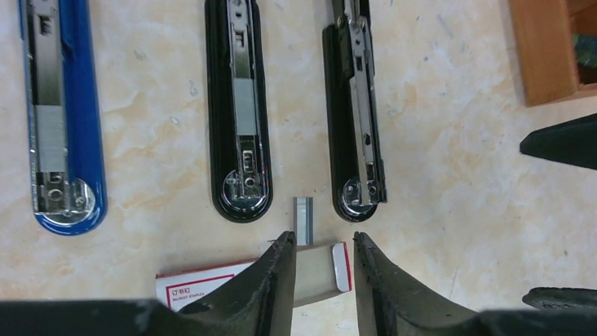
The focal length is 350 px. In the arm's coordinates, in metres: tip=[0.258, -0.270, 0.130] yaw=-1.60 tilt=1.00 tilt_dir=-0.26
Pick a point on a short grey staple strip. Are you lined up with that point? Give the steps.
Short grey staple strip: at (302, 221)
Going straight down, the gripper lands at: (271, 235)
Gap right in the picture ≈ 0.023 m
Gap up in the picture ≈ 0.011 m
Picture right, in the arm's axes = (cos(yaw), sin(yaw)) = (cos(-1.60), sin(-1.60)) = (-0.029, -1.000)
Picture up, in the arm's axes = (-sin(yaw), cos(yaw)) = (1.000, -0.029)
Move = gap right × picture right + gap up × picture up = 0.023 × (-0.029, -1.000) + 0.011 × (1.000, -0.029) = (0.010, -0.023) m
New position = tip + move = (0.258, -0.270) + (0.010, -0.023) = (0.268, -0.293) m
Distance to move = √(0.010² + (-0.023)²) = 0.025 m
Lined up (within 0.02 m)? 0.025 ≥ 0.02, so no
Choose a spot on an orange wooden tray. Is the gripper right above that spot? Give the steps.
Orange wooden tray: at (545, 57)
Going straight down, the gripper lands at: (271, 235)
Gap right in the picture ≈ 0.243 m
Gap up in the picture ≈ 0.163 m
Picture right, in the arm's axes = (cos(yaw), sin(yaw)) = (cos(-1.60), sin(-1.60)) = (-0.029, -1.000)
Picture up, in the arm's axes = (-sin(yaw), cos(yaw)) = (1.000, -0.029)
Move = gap right × picture right + gap up × picture up = 0.243 × (-0.029, -1.000) + 0.163 × (1.000, -0.029) = (0.156, -0.248) m
New position = tip + move = (0.258, -0.270) + (0.156, -0.248) = (0.414, -0.518) m
Distance to move = √(0.156² + (-0.248)²) = 0.293 m
Lined up (within 0.02 m)? 0.293 ≥ 0.02, so no
